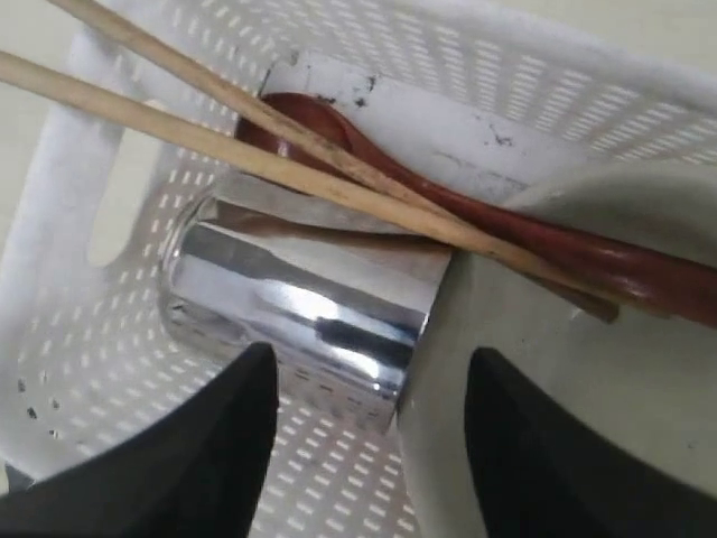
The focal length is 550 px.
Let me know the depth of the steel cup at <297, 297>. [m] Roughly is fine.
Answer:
Maybe 0.16 m.
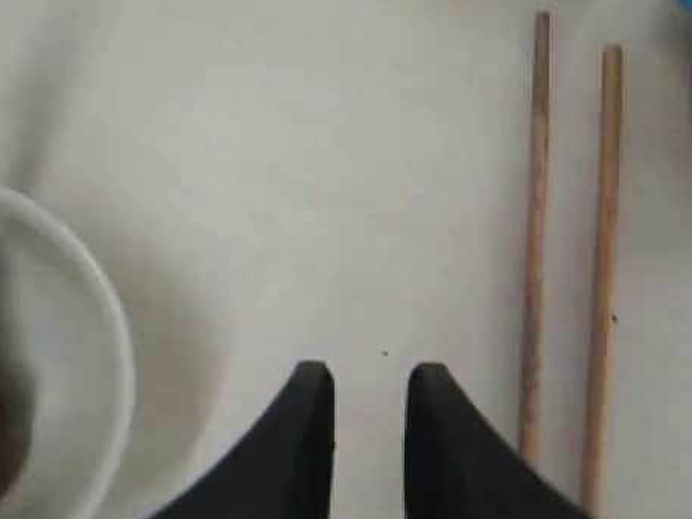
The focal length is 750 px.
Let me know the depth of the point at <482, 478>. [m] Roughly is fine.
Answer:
Maybe 0.08 m.
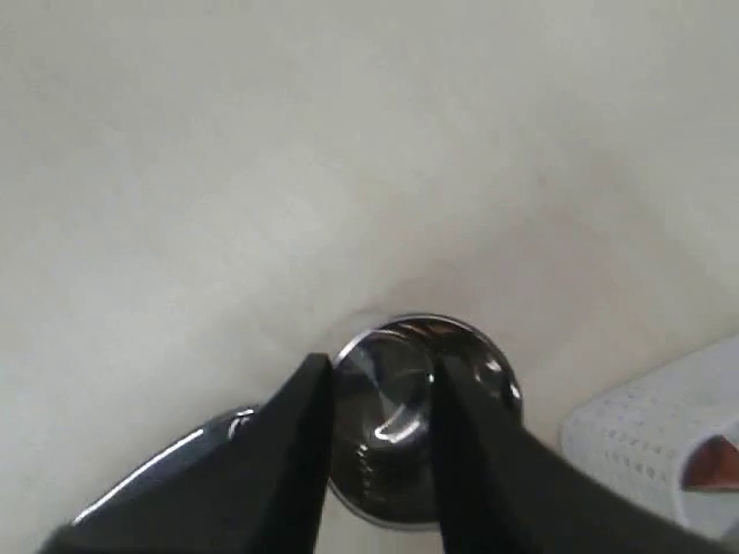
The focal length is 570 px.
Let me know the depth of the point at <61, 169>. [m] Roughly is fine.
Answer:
Maybe 0.24 m.
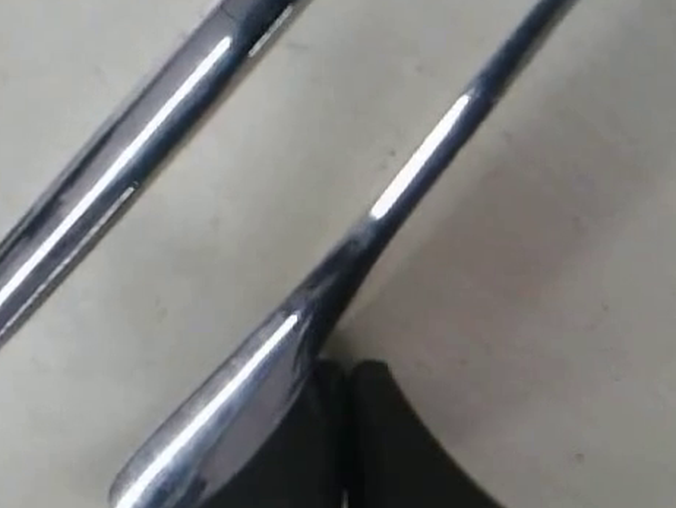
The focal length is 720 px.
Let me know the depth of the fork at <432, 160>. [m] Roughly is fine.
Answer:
Maybe 0.11 m.
